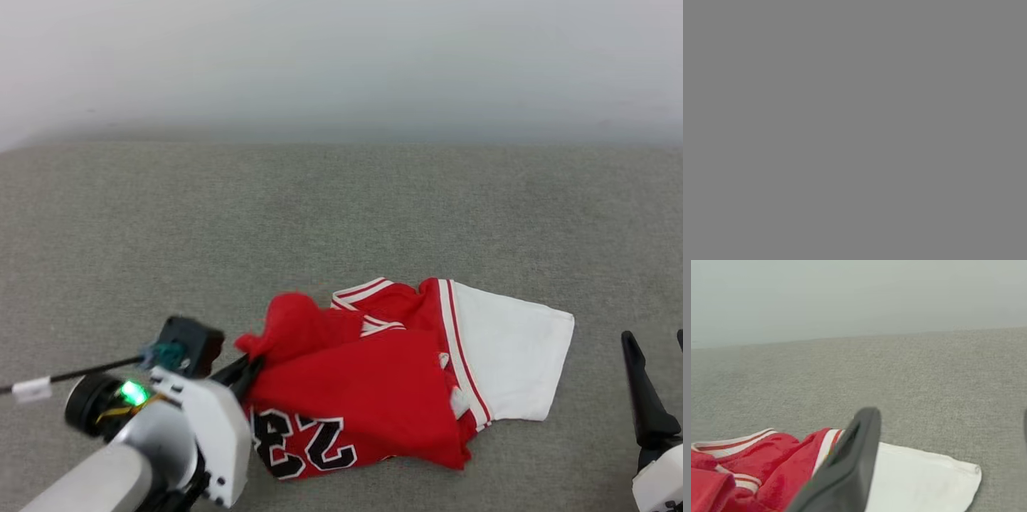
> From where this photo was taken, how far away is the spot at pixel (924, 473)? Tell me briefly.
Somewhere near 26.4 centimeters.
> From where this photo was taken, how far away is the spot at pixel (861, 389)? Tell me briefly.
Somewhere near 37.9 centimeters.
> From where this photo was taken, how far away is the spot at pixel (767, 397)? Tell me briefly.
Somewhere near 41.8 centimeters.
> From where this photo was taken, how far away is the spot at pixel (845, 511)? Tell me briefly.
Somewhere near 8.3 centimeters.
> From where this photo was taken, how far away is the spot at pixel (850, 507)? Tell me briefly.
Somewhere near 8.4 centimeters.
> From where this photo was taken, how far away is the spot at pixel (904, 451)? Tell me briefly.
Somewhere near 28.7 centimeters.
